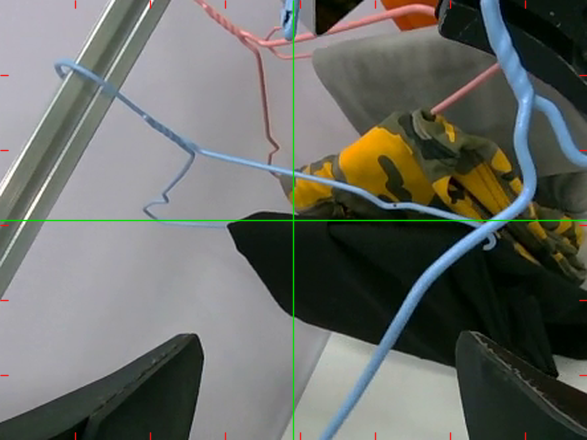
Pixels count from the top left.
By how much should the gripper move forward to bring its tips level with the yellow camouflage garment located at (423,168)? Roughly 22.2 cm.
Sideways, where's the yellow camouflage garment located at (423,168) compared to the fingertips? Should be 6.9 cm to the right.
